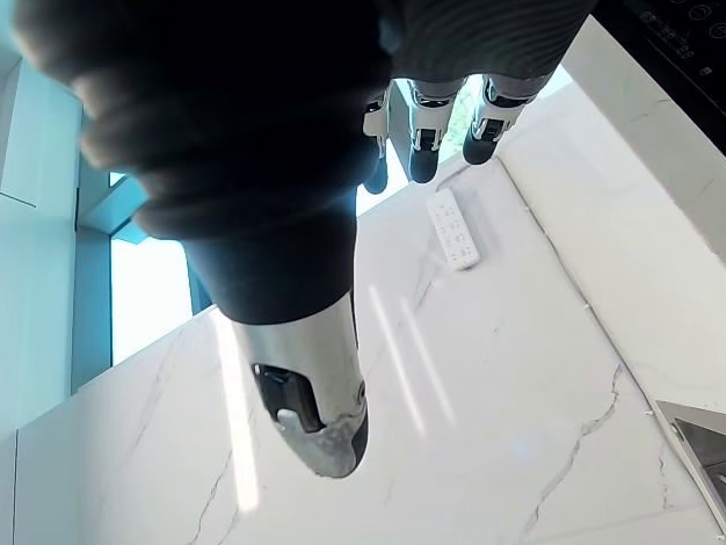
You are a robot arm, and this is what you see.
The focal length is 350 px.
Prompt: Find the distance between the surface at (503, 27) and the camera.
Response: 0.076 metres

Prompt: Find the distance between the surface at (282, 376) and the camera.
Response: 0.060 metres

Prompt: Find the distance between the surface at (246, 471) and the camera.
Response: 0.720 metres

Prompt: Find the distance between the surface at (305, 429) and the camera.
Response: 0.065 metres

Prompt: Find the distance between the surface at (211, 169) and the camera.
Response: 0.040 metres

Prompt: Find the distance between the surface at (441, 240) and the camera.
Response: 0.710 metres

